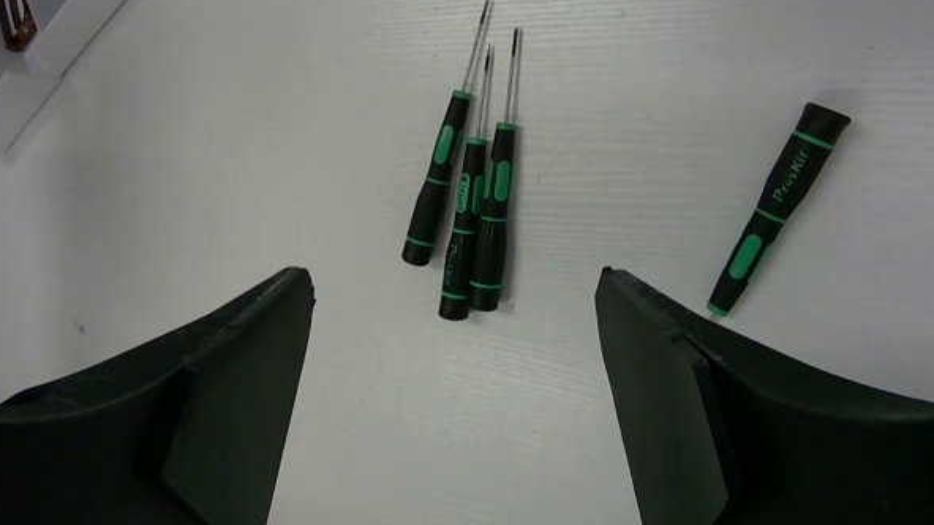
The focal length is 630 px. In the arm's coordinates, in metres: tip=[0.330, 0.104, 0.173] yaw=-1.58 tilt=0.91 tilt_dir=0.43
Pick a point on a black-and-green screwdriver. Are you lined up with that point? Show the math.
Black-and-green screwdriver: at (490, 255)
Going straight down, the gripper lands at: (629, 218)
Offset right in the picture ≈ -0.067 m
Offset up in the picture ≈ -0.021 m
Picture right, in the arm's axes = (cos(yaw), sin(yaw)) = (cos(-1.58), sin(-1.58)) = (-0.009, -1.000)
Picture up, in the arm's axes = (-sin(yaw), cos(yaw)) = (1.000, -0.009)
Move = offset right * picture right + offset up * picture up = -0.067 * (-0.009, -1.000) + (-0.021) * (1.000, -0.009) = (-0.020, 0.067) m
Goal = tip + move = (0.330, 0.104) + (-0.020, 0.067) = (0.310, 0.171) m
Distance to move = sqrt((-0.020)^2 + 0.067^2) = 0.070 m
Lined up (within 0.02 m)? 0.070 >= 0.02, so no
